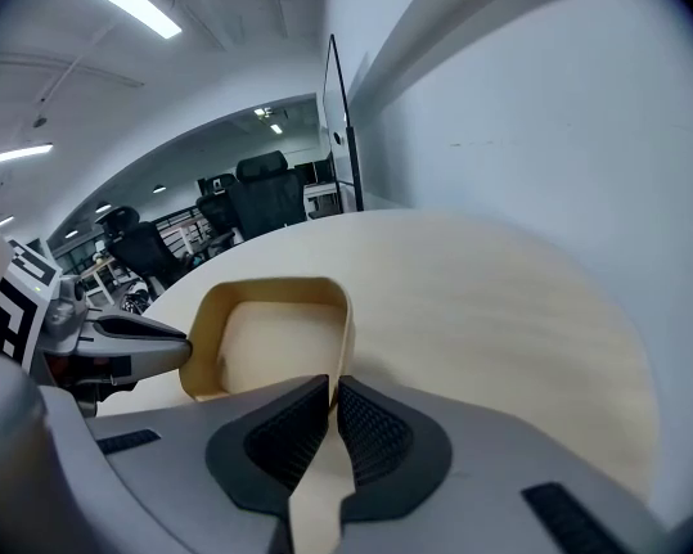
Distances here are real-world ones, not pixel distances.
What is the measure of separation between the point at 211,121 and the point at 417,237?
335.5 centimetres

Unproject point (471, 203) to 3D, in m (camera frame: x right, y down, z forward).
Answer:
(0.465, -0.272, 0.629)

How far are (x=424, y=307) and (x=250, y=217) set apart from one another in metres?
1.310

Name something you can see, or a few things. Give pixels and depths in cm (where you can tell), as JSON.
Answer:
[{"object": "container", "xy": [271, 330], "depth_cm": 16.8}, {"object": "white wall", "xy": [545, 115]}]

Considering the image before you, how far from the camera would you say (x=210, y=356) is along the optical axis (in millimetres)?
160

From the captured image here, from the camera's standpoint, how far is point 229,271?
0.452m

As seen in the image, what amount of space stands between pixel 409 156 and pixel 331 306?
1148 mm

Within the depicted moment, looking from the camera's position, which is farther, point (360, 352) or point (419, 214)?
point (419, 214)

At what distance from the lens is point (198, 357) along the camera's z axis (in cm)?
15.6

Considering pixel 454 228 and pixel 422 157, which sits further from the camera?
pixel 422 157

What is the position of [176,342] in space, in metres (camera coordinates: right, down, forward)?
(-0.157, 0.062, 0.140)

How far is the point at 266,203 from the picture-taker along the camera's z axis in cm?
120.4

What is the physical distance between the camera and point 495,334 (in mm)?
185

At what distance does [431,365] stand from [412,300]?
10.5cm

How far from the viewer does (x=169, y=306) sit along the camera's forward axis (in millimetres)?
341

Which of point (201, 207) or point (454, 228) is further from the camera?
point (201, 207)

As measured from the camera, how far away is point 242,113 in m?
2.120

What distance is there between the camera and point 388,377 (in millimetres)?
173
